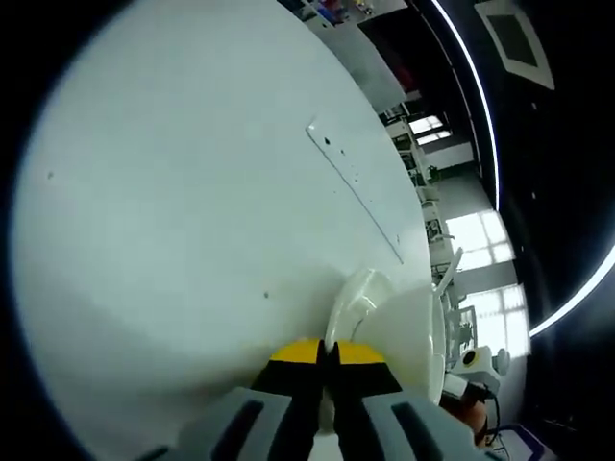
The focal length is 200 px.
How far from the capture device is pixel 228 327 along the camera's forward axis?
0.092m

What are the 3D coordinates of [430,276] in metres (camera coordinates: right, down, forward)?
(0.404, 0.101, 0.684)

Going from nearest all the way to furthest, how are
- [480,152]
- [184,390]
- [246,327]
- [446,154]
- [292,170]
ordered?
[184,390] < [246,327] < [292,170] < [480,152] < [446,154]

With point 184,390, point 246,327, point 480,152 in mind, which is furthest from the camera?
point 480,152

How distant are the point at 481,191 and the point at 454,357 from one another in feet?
17.697

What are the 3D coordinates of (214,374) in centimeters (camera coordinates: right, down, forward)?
(-5.4, 6.2, 7.7)

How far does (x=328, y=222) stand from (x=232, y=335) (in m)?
0.130

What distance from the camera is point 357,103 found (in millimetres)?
432

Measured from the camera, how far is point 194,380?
67 mm

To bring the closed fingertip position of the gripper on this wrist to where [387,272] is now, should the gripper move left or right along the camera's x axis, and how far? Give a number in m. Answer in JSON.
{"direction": "right", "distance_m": 0.100}

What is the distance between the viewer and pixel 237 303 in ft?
0.329

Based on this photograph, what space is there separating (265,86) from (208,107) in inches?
3.40

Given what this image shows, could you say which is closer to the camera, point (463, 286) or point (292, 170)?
point (292, 170)

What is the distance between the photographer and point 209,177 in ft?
0.324

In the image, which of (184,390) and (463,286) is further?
(463,286)

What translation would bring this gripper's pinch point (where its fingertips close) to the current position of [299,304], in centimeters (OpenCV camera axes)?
(-1.3, -1.2, 1.2)

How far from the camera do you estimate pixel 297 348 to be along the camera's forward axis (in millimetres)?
100

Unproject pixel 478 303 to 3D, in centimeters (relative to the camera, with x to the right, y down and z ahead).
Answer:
(347.7, 120.1, 344.1)

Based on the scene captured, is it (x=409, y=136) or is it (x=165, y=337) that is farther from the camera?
(x=409, y=136)

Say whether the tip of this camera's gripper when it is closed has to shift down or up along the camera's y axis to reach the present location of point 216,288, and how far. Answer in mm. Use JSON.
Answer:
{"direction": "up", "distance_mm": 30}

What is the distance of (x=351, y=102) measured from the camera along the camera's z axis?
37.9cm

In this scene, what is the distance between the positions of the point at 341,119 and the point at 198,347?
35.3 centimetres

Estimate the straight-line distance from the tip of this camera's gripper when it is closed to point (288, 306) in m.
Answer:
0.024

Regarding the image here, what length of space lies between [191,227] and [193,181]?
0.087ft

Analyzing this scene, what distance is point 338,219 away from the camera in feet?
0.674

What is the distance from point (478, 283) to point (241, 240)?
202.55 inches

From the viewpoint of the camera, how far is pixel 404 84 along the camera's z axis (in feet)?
11.918
